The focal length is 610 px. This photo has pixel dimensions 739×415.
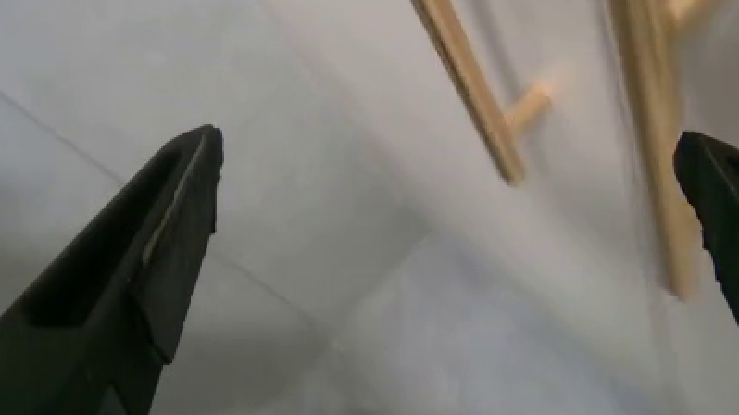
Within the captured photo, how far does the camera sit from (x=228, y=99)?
60.5 cm

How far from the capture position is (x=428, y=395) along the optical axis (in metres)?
0.81

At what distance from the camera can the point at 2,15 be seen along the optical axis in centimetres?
45.9

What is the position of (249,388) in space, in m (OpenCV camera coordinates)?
(-0.160, 0.242, 0.844)

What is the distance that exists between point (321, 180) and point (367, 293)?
0.22 metres

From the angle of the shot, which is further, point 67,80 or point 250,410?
point 250,410

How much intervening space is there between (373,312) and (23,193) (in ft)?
1.63

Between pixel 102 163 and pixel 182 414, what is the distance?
379 mm

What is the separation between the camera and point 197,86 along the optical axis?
1.907 feet

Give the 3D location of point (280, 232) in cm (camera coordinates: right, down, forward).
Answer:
(-10.5, 2.9, 73.4)

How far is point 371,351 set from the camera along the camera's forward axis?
0.88m

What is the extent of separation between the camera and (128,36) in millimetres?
522

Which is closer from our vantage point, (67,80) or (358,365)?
(67,80)

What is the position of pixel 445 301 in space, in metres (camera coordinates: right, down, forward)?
(0.108, 0.131, 0.857)

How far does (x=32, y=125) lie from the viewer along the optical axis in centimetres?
52.1

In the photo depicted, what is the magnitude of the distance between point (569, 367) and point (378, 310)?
0.941 feet

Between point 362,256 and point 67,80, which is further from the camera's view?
point 362,256

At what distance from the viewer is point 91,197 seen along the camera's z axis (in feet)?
1.90

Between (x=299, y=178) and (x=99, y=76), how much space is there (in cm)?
24.8

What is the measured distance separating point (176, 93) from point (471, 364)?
49.4cm

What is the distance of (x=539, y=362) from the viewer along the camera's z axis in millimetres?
751
